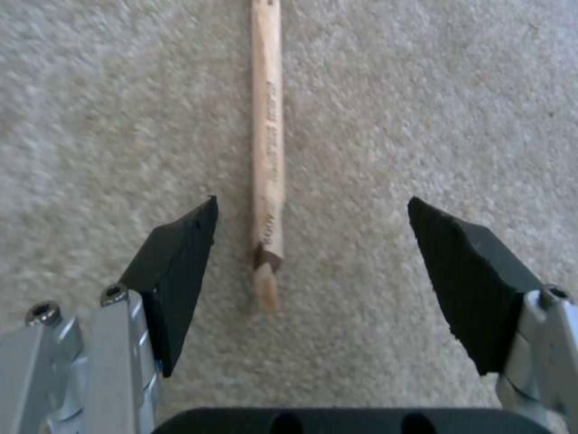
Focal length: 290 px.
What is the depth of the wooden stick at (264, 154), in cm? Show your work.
Physical span ≈ 1.4 cm
Edges: (253, 154), (283, 154)
Span in the image = 283 - 253 = 30 px
Depth = focal length * physical span / span in the image = 290 * 1.4 / 30 = 13.5 cm
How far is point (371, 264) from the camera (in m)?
0.14
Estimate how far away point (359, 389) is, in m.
0.12
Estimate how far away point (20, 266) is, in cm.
10.3
